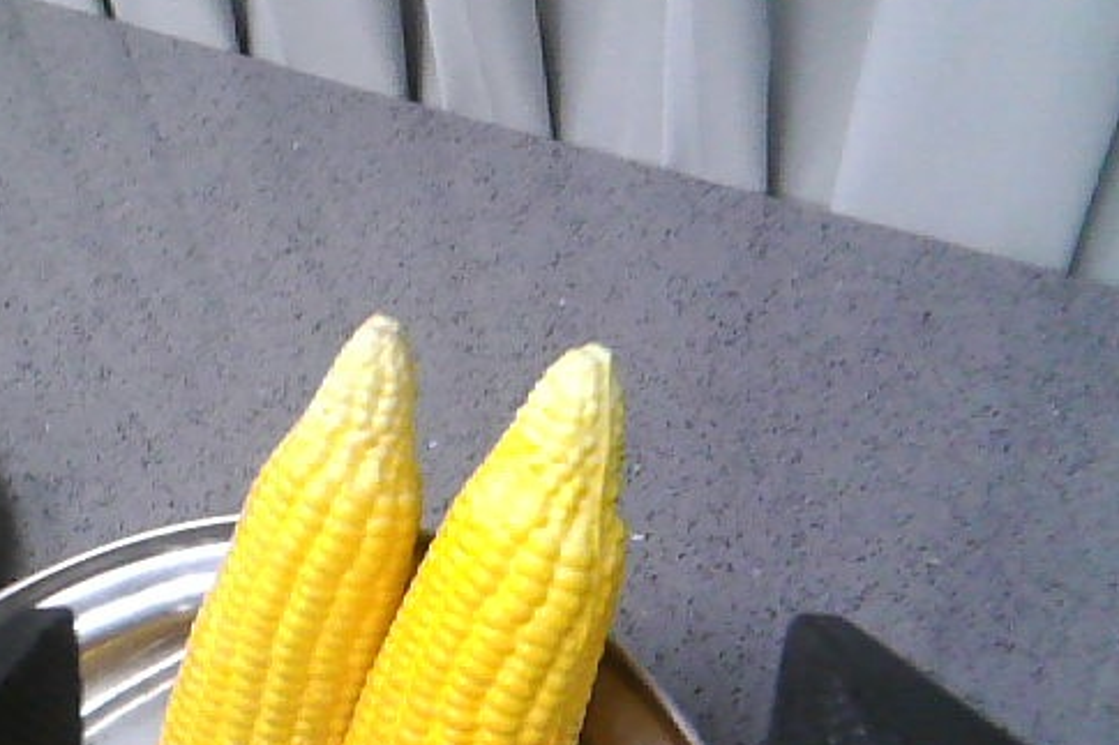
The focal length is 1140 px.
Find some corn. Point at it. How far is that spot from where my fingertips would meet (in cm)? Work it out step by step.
Where the fingertips would meet: pixel (439, 694), depth ~ 12.0 cm
Corn: pixel (301, 607), depth ~ 23.7 cm
Forward = object depth - fingertip depth = 23.7 - 12.0 = 11.7 cm
Right of the fingertips ~ -2.9 cm
Down from the fingertips ~ 1.1 cm
Distance = sqrt(forward**2 + right**2 + down**2) = sqrt(11.7**2 + (-2.9)**2 + 1.1**2) = 12.1 cm
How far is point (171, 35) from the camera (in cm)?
70.8
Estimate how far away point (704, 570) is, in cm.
40.6
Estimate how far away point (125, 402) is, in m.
0.510
